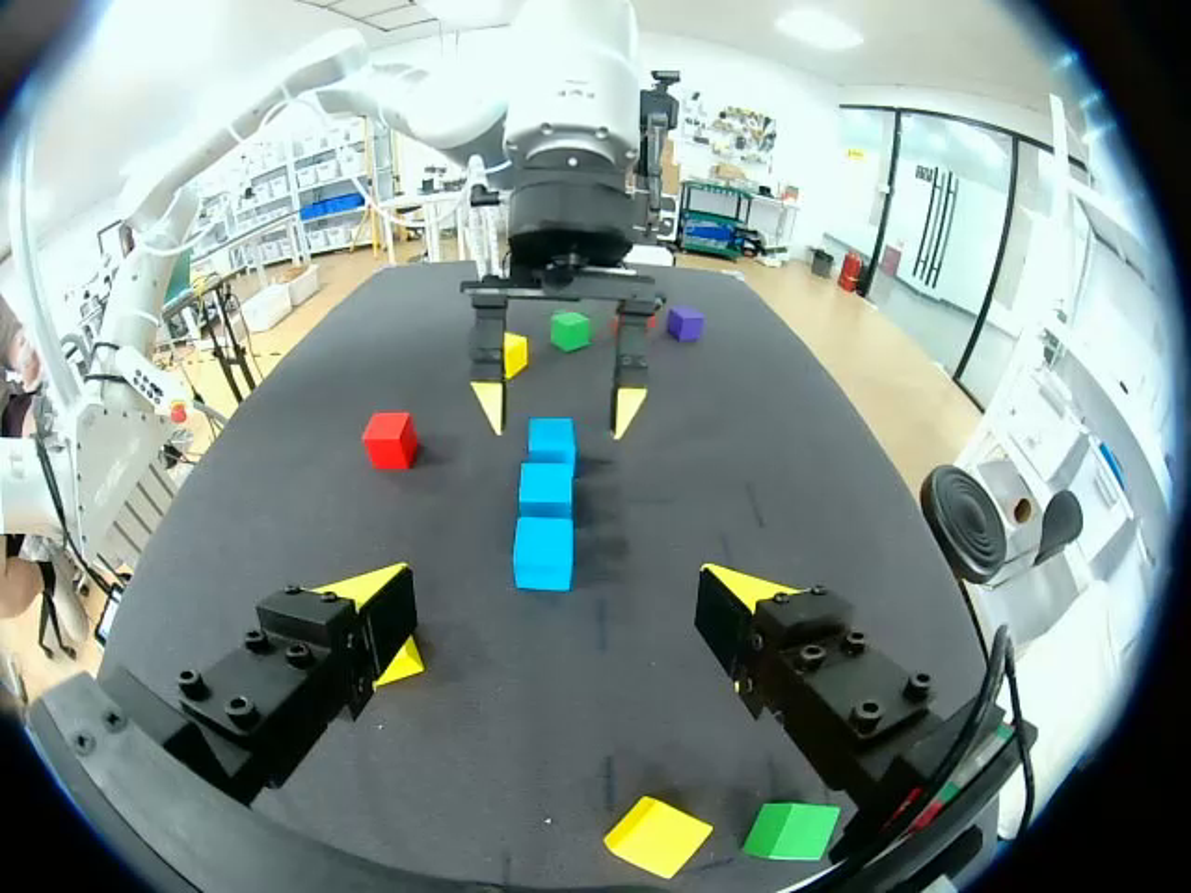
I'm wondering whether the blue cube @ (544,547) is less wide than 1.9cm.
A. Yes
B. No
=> B. No
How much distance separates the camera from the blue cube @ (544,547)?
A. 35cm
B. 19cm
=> B. 19cm
